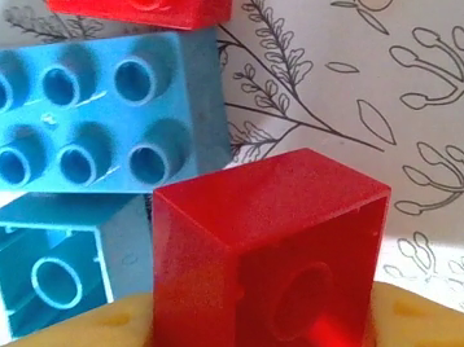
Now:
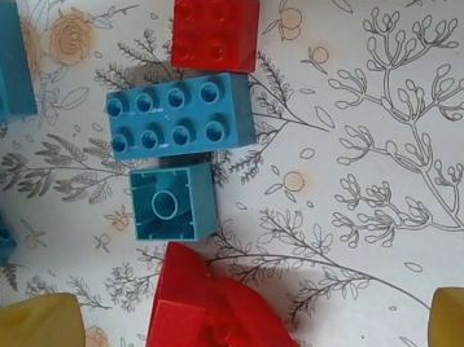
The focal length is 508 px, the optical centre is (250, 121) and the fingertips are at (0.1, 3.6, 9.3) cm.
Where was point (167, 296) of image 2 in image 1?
out of view
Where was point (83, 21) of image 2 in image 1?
out of view
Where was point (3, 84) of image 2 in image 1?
out of view
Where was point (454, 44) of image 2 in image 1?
out of view
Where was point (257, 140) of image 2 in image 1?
[234, 155]
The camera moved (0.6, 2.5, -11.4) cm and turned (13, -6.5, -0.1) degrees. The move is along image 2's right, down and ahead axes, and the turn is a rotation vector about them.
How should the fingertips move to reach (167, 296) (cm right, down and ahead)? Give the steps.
Same point in image 1: out of view, so can't triangulate
Depth by eye ~ 20.0 cm
Right of the camera = (x - centre x) * depth / focal length = (167 - 250) * 20.0 / 508 = -3.3 cm
Down from the camera = (y - centre y) * depth / focal length = (296 - 121) * 20.0 / 508 = 6.9 cm
From the fingertips = (right, down, depth) - fingertips = (-3.3, 6.9, 20.0) - (0.1, 3.6, 9.3) = (-3.4, 3.3, 10.7) cm
Would the fingertips close on that exact spot? no
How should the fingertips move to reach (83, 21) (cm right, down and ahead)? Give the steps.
Same point in image 1: out of view, so can't triangulate
Depth by eye ~ 25.9 cm
Right of the camera = (x - centre x) * depth / focal length = (83 - 250) * 25.9 / 508 = -8.5 cm
Down from the camera = (y - centre y) * depth / focal length = (21 - 121) * 25.9 / 508 = -5.1 cm
From the fingertips = (right, down, depth) - fingertips = (-8.5, -5.1, 25.9) - (0.1, 3.6, 9.3) = (-8.6, -8.7, 16.6) cm
Would the fingertips close on that exact spot? no
